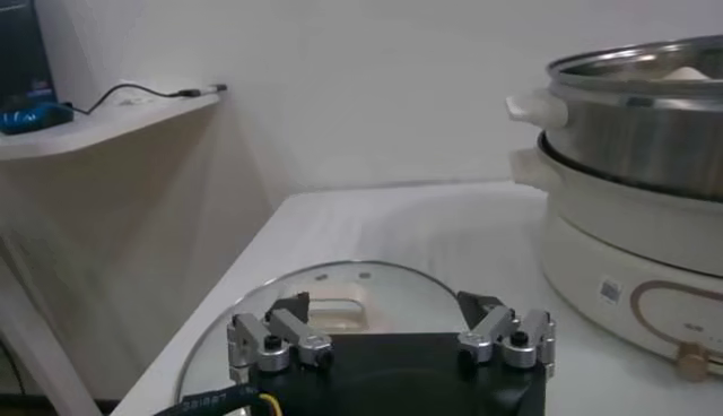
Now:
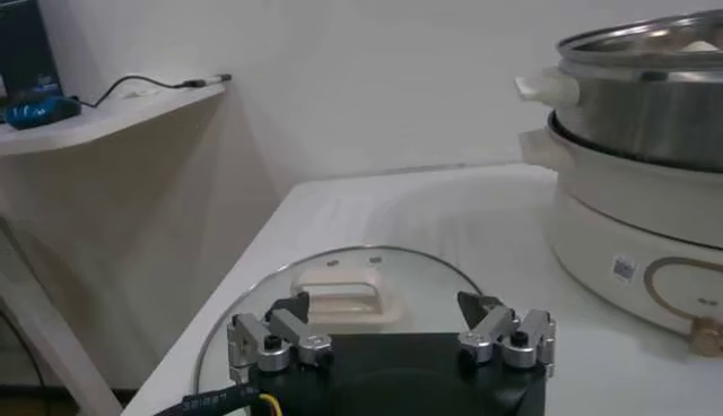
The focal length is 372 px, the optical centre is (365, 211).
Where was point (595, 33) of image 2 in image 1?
[585, 56]
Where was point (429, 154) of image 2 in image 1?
[423, 169]
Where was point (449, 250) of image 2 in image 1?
[438, 266]
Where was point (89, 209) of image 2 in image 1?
[79, 215]
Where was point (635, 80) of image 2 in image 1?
[622, 105]
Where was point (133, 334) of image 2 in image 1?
[119, 343]
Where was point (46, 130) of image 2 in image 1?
[37, 136]
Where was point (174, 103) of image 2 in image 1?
[168, 112]
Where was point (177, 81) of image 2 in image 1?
[172, 91]
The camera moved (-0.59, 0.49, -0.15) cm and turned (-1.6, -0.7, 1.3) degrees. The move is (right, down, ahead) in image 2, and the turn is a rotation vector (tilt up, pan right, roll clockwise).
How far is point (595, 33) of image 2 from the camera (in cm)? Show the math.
In image 1: (585, 56)
Lens distortion: small
Corrected for the turn = (585, 56) rotated by (1.6, 0.7, -1.3) degrees = (590, 37)
Disparity in x = 590 - 595 = -5 px, too small to triangulate
Depth: about 39.7 cm
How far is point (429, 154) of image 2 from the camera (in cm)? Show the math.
In image 1: (423, 169)
Lens distortion: small
Corrected for the turn = (423, 169) rotated by (1.6, 0.7, -1.3) degrees = (427, 157)
Disparity in y = 157 - 154 = 3 px, too small to triangulate
Depth: about 69.3 cm
